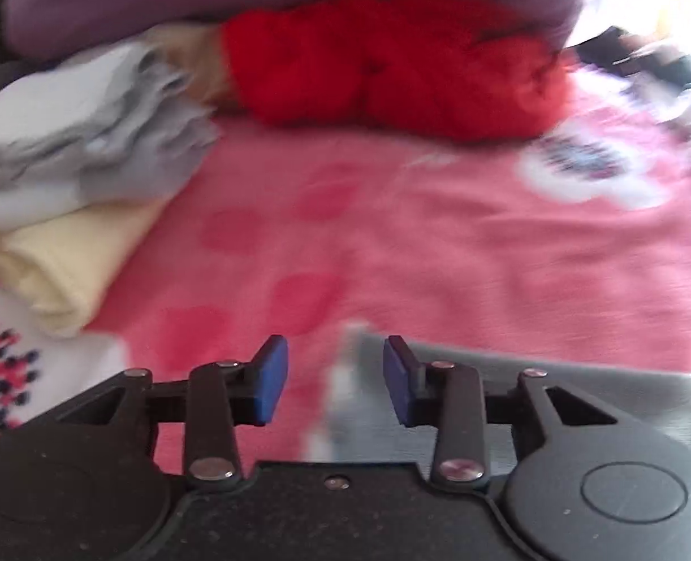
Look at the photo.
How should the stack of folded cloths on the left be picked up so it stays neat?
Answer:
Support it from underneath, keeping it level.
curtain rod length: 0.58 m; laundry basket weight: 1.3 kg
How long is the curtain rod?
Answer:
The curtain rod is 0.58 m long.
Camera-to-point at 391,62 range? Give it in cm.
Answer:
35.7 cm
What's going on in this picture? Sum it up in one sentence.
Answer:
A black two-fingered gripper is held over a flowered bedspread or blanket with folded cloths and bundles of fabric lying on it.
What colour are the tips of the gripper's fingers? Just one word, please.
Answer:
Blue
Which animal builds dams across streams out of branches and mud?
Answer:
Beavers build dams across streams out of branches and mud.
